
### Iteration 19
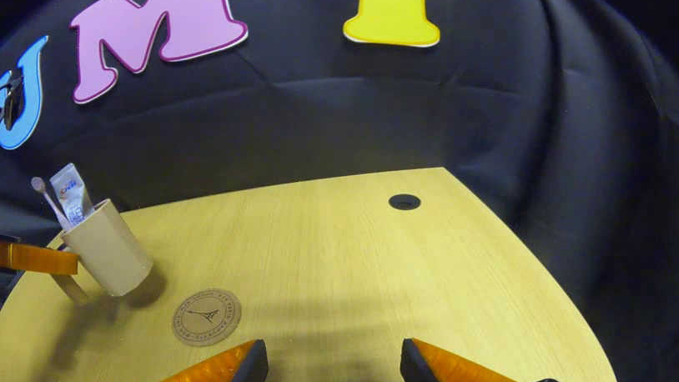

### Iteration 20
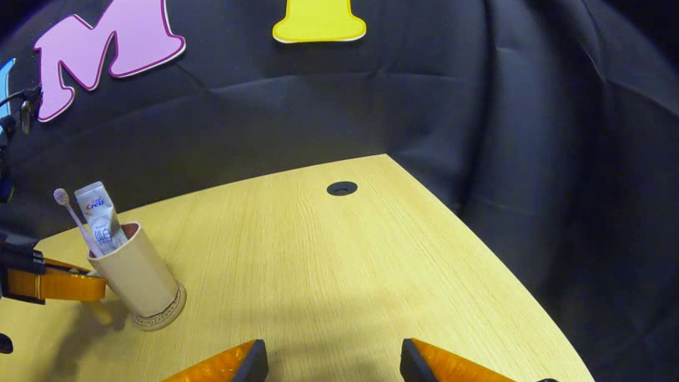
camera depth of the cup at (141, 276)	215 mm
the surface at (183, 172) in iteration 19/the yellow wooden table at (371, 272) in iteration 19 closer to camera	the yellow wooden table at (371, 272) in iteration 19
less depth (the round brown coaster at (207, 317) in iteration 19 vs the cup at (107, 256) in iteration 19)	the cup
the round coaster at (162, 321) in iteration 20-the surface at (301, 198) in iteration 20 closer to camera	the round coaster at (162, 321) in iteration 20
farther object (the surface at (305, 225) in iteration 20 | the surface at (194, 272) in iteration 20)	the surface at (305, 225) in iteration 20
